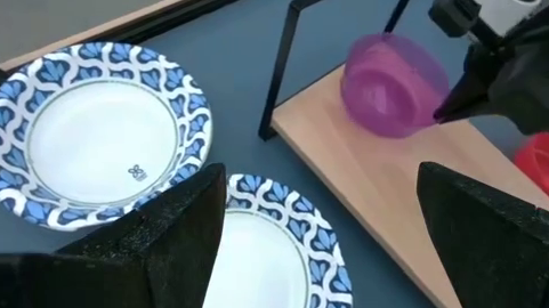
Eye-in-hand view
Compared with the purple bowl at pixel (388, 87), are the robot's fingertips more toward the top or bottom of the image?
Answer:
The robot's fingertips are closer to the bottom edge than the purple bowl at pixel (388, 87).
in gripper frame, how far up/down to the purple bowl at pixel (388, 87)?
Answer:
For the arm to point straight at the purple bowl at pixel (388, 87), its up/down shift in the end effector's frame is 4.7 centimetres down.
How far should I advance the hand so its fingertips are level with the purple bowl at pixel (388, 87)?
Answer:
Ignoring sideways offset, the purple bowl at pixel (388, 87) is ahead of the fingertips along the approach axis by 27.3 centimetres.
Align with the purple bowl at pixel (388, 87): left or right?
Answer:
To reach the purple bowl at pixel (388, 87), the hand has to go right.
